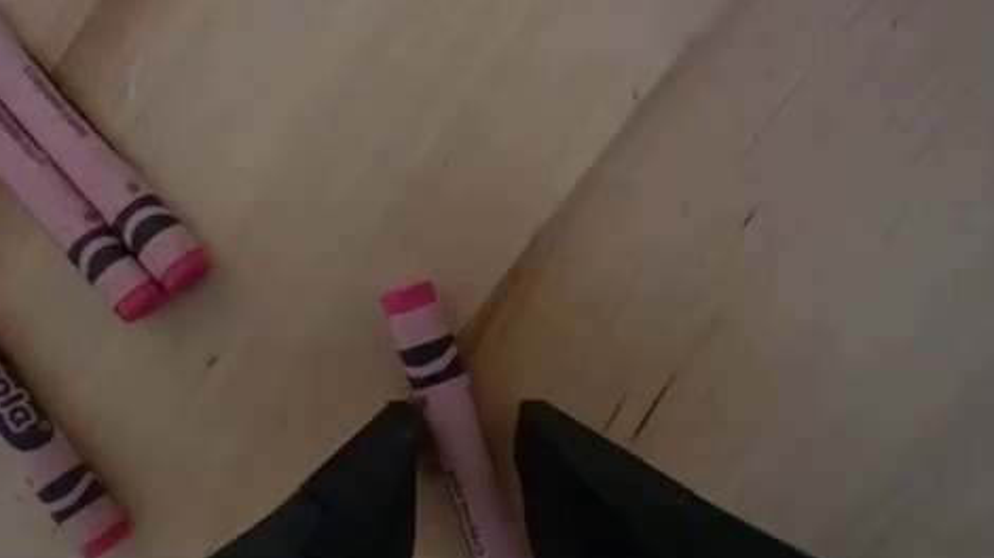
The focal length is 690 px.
Input: In this image, would the pink crayon seen at <428, 349> be right or left of the pink-red crayon seen at <64, 214>?
Output: right
Input: up or down in the image to move the gripper away from the pink-red crayon seen at <64, 214>?
Output: down
Input: In this photo, would you say the pink crayon seen at <428, 349> is down or up from the pink-red crayon seen at <64, 214>?
Output: down
